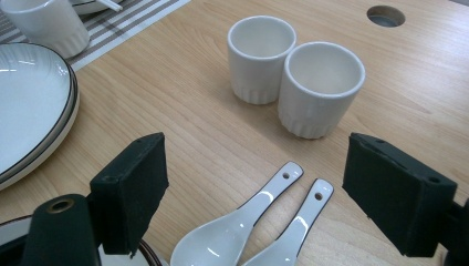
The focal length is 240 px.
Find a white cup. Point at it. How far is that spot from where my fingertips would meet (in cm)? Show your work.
Where the fingertips would meet: at (252, 150), depth ≈ 11.2 cm
White cup: at (323, 79), depth ≈ 22.6 cm
Ahead = object depth − fingertip depth = 22.6 − 11.2 = 11.4 cm
Right of the fingertips ≈ 7.6 cm
Down from the fingertips ≈ -5.9 cm
Straight-line distance = √(ahead² + right² + down²) = √(11.4² + 7.6² + (-5.9)²) = 14.9 cm
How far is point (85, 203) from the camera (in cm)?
6.3
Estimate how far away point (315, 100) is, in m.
0.181
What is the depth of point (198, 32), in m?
0.327
